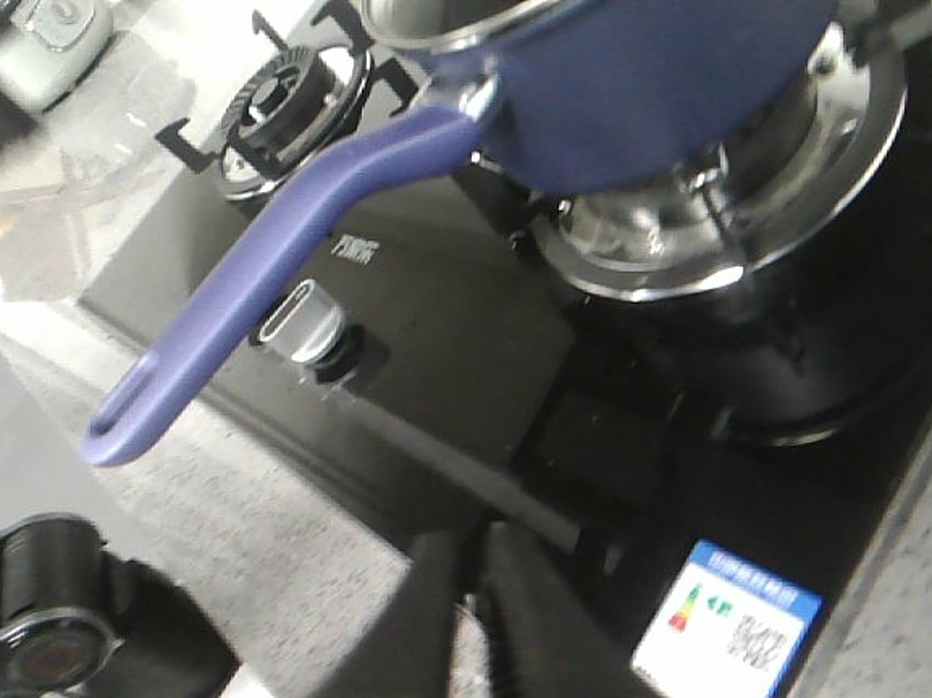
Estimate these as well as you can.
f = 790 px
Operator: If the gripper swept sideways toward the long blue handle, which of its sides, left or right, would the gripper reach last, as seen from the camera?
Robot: left
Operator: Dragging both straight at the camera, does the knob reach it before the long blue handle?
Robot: no
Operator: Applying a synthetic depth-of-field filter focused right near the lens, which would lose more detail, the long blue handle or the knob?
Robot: the knob
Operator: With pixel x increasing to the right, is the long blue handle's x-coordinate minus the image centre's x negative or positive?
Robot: negative
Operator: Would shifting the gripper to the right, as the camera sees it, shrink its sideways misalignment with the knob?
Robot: no
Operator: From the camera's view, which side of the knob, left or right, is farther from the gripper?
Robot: left
